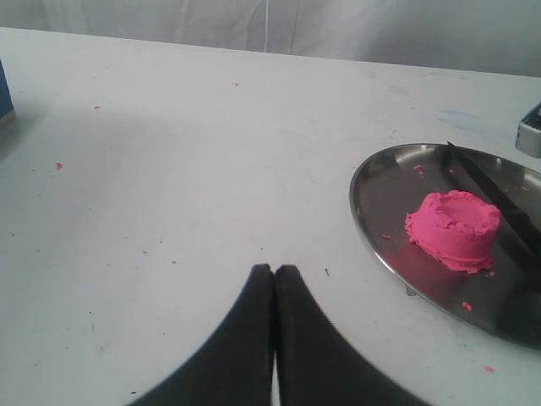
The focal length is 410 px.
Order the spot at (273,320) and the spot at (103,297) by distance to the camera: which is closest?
the spot at (273,320)
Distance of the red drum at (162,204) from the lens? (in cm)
This image doesn't seem to have a red drum in it.
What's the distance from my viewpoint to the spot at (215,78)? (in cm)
60.1 centimetres
